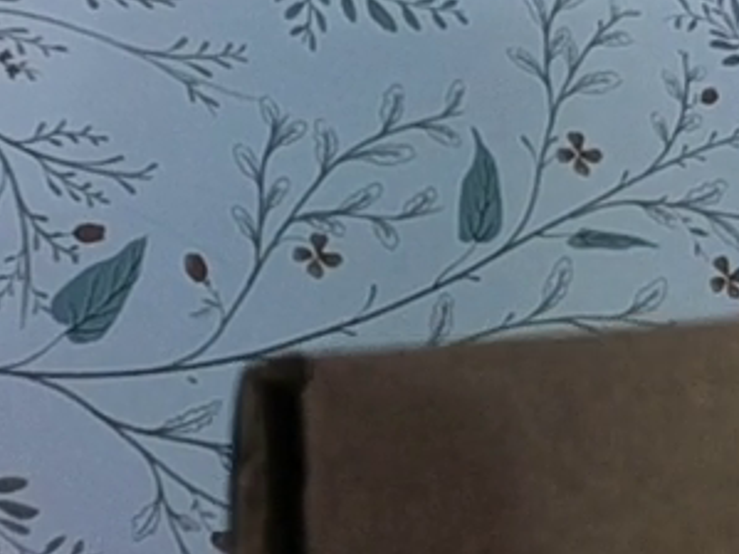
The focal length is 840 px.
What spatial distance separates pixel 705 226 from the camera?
0.831 feet

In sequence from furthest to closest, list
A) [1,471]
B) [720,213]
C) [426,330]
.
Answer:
[720,213], [426,330], [1,471]

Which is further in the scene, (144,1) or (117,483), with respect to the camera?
(144,1)

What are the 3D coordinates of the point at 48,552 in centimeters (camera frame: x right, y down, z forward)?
(-8.3, 7.1, 20.0)

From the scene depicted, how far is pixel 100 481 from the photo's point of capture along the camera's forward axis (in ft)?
0.68

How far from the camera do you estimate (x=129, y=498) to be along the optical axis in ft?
0.68

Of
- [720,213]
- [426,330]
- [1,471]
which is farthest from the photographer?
[720,213]

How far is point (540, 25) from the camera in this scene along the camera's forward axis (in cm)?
26.1

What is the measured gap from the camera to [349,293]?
0.23 metres

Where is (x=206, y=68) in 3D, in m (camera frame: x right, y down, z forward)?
(-0.049, -0.059, 0.238)

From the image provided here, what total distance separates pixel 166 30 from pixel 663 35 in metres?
0.17

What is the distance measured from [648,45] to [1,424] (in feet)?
0.76

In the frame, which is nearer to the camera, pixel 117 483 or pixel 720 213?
pixel 117 483

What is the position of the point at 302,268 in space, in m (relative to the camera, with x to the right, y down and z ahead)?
(-0.018, -0.002, 0.229)

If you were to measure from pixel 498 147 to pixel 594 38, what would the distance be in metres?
0.06

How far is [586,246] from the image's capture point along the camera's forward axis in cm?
24.4

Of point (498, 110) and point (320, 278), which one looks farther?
point (498, 110)

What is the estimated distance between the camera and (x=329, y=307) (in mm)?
227

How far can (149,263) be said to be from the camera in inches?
8.74

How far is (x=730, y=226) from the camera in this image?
0.836ft

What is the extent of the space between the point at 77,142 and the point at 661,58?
189 millimetres

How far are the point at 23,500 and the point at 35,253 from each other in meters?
0.07

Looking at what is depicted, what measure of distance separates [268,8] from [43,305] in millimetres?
109
